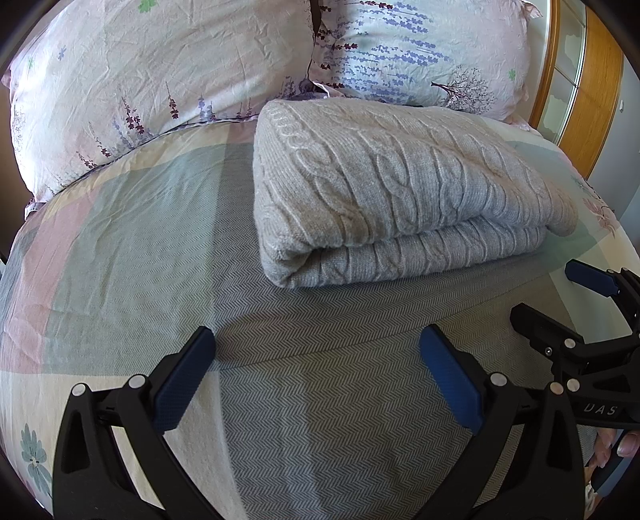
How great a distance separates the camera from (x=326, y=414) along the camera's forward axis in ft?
0.27

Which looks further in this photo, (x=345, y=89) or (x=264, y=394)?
(x=345, y=89)

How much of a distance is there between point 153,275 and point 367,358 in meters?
0.13

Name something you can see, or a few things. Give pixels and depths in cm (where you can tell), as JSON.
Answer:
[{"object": "grey cable-knit sweater", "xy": [400, 188]}, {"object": "bedspread", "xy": [120, 248], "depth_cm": 13.2}]

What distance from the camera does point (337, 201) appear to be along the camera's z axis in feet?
0.31

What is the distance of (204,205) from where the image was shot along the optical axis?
0.16 meters

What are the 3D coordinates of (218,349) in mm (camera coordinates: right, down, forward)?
(-46, 40, 100)

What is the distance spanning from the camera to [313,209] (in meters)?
0.09

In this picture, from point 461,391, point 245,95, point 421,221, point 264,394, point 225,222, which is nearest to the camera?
point 461,391

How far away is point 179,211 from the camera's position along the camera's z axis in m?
0.15

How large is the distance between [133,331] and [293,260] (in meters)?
0.10

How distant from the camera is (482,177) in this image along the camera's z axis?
0.331 feet

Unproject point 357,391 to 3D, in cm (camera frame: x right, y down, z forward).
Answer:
(1.6, 5.3, 9.0)

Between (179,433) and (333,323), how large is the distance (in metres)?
0.09

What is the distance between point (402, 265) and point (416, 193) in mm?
38

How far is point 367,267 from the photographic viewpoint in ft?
0.38

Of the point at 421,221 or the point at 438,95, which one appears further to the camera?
the point at 438,95

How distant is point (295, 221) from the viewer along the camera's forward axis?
0.09 m
